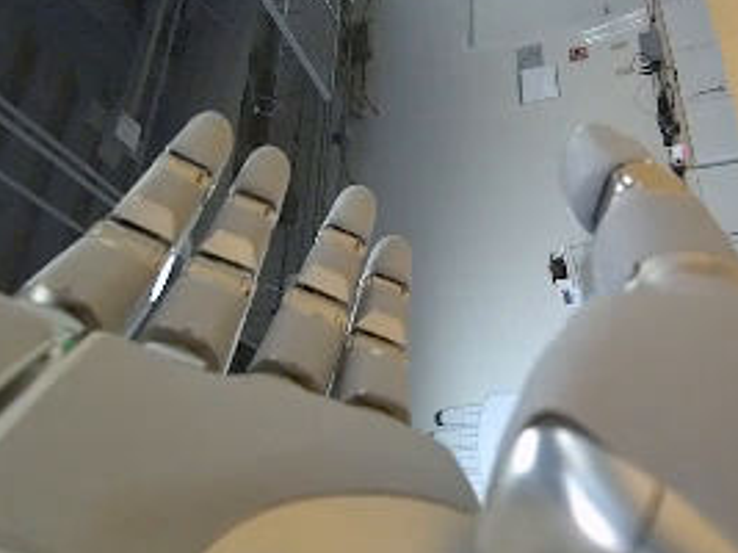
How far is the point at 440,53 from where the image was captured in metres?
4.43

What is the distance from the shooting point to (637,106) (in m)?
3.79

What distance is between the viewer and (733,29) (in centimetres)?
94.4

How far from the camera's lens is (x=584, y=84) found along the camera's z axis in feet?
13.07

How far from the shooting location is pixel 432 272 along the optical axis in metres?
4.04
